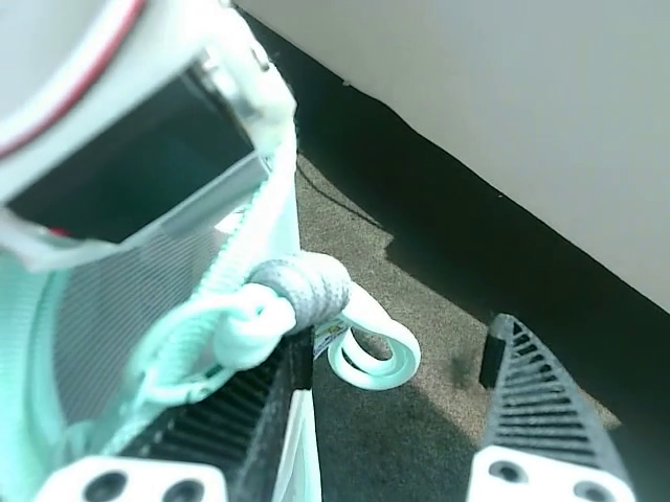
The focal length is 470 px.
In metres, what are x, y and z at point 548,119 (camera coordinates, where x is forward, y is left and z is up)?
(0.330, -0.140, 0.092)

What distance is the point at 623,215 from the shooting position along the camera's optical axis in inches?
13.09

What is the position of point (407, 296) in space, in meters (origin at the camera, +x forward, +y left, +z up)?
(0.340, -0.044, -0.033)

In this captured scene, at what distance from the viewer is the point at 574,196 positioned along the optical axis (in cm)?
35.1

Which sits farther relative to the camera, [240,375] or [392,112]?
[392,112]

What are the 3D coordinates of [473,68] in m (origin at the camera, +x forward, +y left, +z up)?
(0.349, -0.094, 0.135)

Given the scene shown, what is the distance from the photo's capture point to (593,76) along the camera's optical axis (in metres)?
0.295

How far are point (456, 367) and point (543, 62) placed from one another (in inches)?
8.25

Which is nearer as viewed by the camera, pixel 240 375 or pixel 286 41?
pixel 240 375

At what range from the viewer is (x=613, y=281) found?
14.68 inches

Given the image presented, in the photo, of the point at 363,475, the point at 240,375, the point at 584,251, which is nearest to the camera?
the point at 240,375

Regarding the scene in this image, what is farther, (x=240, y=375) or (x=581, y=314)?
(x=581, y=314)

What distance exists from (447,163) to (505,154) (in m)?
0.053

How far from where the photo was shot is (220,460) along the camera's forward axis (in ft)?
0.272

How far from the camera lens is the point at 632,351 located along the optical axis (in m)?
0.344

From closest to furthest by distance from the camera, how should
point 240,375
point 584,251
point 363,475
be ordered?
point 240,375, point 363,475, point 584,251

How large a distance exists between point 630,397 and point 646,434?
0.96 inches

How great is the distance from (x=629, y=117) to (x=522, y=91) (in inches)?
2.78

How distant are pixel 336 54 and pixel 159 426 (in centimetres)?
40.7

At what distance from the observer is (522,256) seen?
371 mm

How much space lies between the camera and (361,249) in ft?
1.154

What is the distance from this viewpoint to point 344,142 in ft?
1.327

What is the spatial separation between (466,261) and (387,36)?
0.195 m
